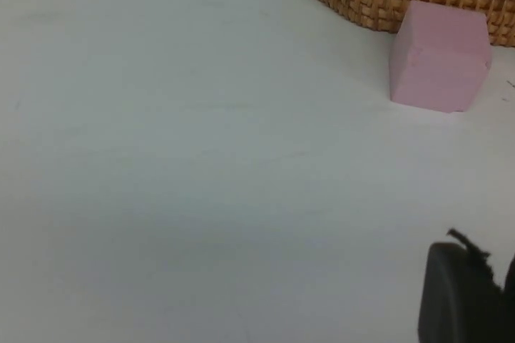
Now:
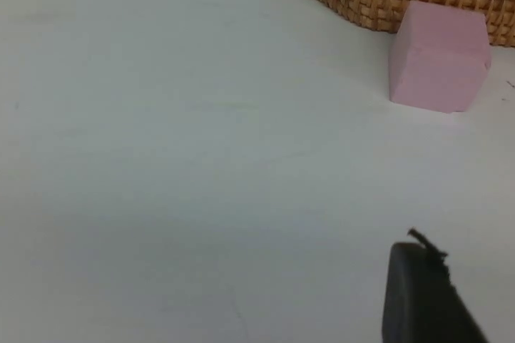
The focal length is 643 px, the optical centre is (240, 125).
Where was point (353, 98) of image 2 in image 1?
[354, 98]
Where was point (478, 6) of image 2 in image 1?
[479, 6]
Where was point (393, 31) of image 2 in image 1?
[393, 31]
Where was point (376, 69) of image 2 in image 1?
[377, 69]
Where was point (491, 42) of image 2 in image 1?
[492, 42]
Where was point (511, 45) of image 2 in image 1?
[512, 46]
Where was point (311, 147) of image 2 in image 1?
[312, 147]
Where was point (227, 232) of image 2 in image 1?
[229, 232]
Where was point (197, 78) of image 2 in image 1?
[197, 78]
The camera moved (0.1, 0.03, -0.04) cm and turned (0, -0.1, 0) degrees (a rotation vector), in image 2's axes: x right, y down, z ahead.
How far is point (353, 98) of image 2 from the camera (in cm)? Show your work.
Same point in image 1: (354, 98)
Lens distortion: small
Corrected for the turn = (354, 98) rotated by (0, 0.1, 0) degrees = (355, 98)
Disparity in x = 355 - 353 = 2 px, too small to triangulate
Depth ≈ 31.1 cm
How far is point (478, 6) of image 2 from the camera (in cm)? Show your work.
Same point in image 1: (479, 6)
Lens distortion: small
Corrected for the turn = (479, 6) rotated by (0, 0.1, 0) degrees = (480, 6)
Disparity in x = 480 - 478 = 2 px, too small to triangulate
Depth ≈ 32.1 cm
